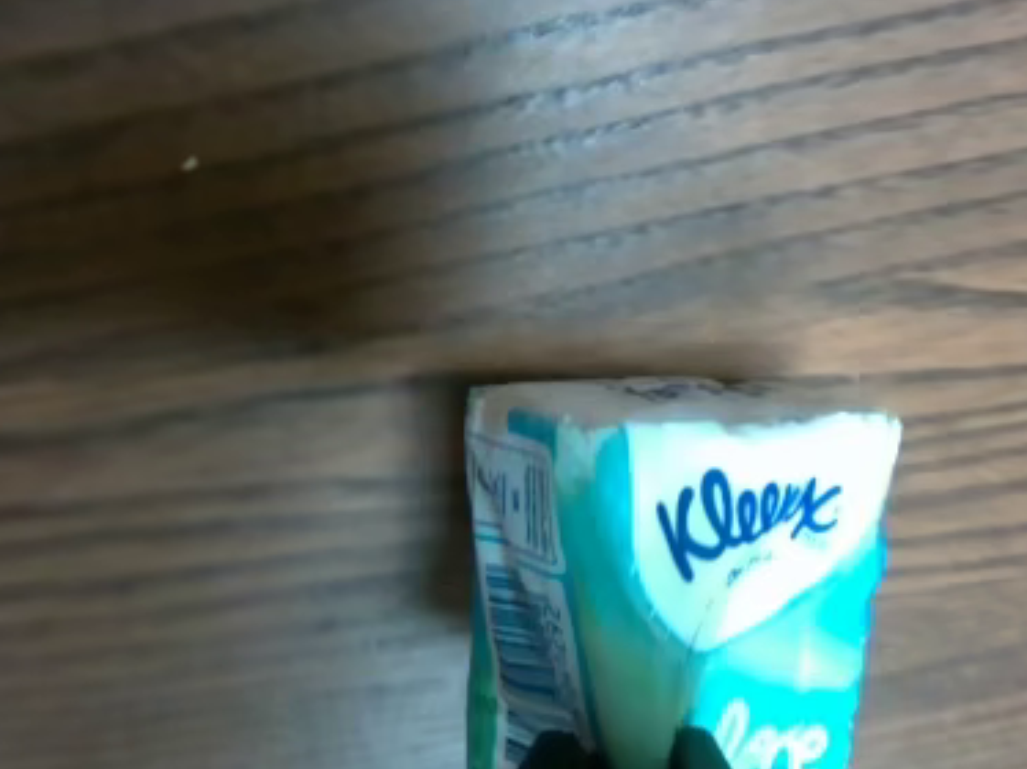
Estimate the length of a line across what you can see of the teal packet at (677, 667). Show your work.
True size ~ 4.8 cm
Endpoints: (473, 667), (863, 667)
Size in the image = 863 - 473 = 390 px
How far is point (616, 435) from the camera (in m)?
0.089
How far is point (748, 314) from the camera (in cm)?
13.1
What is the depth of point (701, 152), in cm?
12.1
